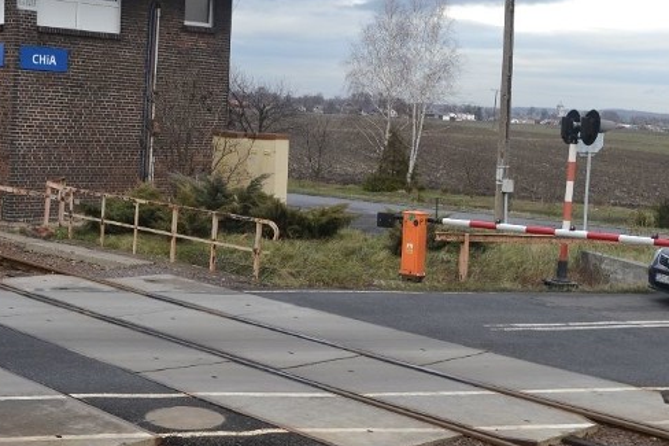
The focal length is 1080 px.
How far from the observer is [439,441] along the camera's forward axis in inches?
326

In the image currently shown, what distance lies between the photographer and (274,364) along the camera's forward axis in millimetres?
10554

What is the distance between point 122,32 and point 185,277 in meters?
9.77

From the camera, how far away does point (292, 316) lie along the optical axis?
1329 centimetres

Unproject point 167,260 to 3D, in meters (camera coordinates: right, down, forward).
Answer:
(-2.71, 0.60, 17.56)

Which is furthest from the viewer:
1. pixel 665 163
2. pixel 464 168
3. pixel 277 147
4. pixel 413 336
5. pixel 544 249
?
pixel 665 163

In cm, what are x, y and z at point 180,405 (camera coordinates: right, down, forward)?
(-126, 148, 884)

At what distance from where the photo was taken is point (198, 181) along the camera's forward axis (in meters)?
21.1

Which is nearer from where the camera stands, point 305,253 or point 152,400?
point 152,400

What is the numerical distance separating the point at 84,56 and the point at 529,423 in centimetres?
1681

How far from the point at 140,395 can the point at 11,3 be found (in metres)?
15.3

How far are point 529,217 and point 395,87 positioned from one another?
19.0m

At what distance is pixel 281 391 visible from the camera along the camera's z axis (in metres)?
9.46

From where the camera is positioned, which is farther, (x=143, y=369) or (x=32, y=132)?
(x=32, y=132)

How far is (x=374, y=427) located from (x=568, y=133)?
1012cm

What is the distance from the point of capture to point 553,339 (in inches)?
507

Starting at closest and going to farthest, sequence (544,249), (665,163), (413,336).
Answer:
(413,336)
(544,249)
(665,163)

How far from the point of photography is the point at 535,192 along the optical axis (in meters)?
48.5

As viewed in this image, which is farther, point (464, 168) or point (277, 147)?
point (464, 168)

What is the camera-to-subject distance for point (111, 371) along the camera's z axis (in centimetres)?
984

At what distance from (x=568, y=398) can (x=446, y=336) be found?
280cm

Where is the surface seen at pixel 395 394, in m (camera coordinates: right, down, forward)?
(0.53, 1.49, 9.63)

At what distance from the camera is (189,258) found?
59.9ft
